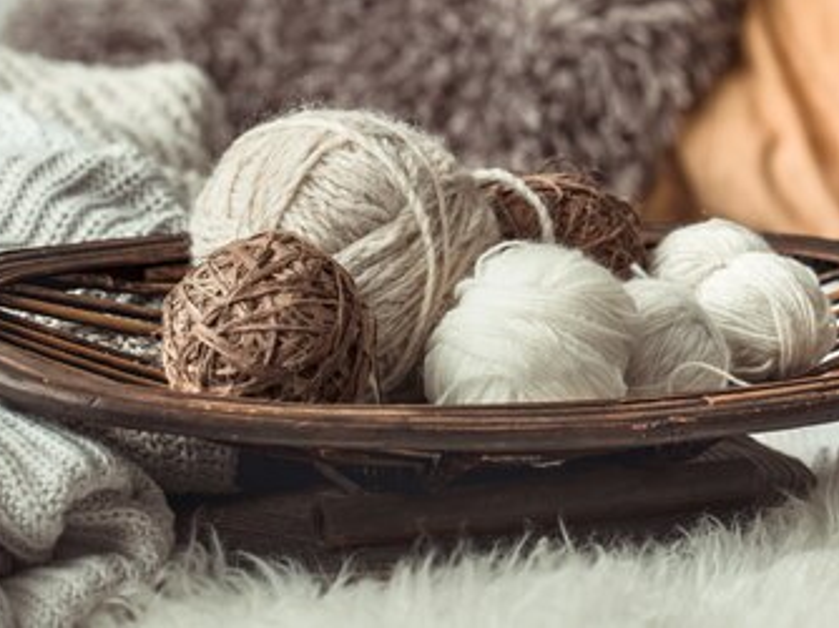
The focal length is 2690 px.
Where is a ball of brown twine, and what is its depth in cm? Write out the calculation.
Pixel: (267, 325)
Edge pixels: (164, 315), (373, 335)
Size in the image = √((373 - 164)² + (335 - 315)²) = 210 px
Physical size ≈ 7.0 cm
Distance from the camera = focal length · physical size / size in the image = 2690 · 7.0 / 210 = 89.7 cm
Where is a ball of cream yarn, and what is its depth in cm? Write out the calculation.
Pixel: (357, 214)
Edge pixels: (232, 146), (463, 272)
Size in the image = √((463 - 232)² + (272 - 146)²) = 263 px
Physical size ≈ 9.5 cm
Distance from the camera = focal length · physical size / size in the image = 2690 · 9.5 / 263 = 97.2 cm
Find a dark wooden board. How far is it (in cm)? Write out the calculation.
Pixel: (501, 508)
Edge pixels: (184, 533), (812, 478)
Size in the image = √((812 - 184)² + (533 - 478)²) = 630 px
Physical size ≈ 21.9 cm
Distance from the camera = focal length · physical size / size in the image = 2690 · 21.9 / 630 = 93.5 cm
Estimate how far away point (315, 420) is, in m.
0.838
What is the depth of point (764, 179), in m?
1.650
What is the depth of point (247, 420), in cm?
83.9
